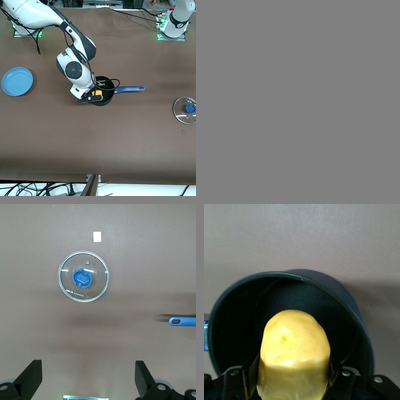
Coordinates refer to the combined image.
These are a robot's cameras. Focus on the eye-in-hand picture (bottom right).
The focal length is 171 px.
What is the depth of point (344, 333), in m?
0.228
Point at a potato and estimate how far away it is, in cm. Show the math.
Pixel: (294, 353)
Edge pixels: (260, 353), (329, 358)
Span in the image = sqrt((329 - 260)^2 + (358 - 353)^2) = 69 px
True span: about 5.8 cm
Distance from the camera = focal length * true span / span in the image = 171 * 5.8 / 69 = 14.4 cm
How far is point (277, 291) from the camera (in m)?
0.235
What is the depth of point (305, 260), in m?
0.221
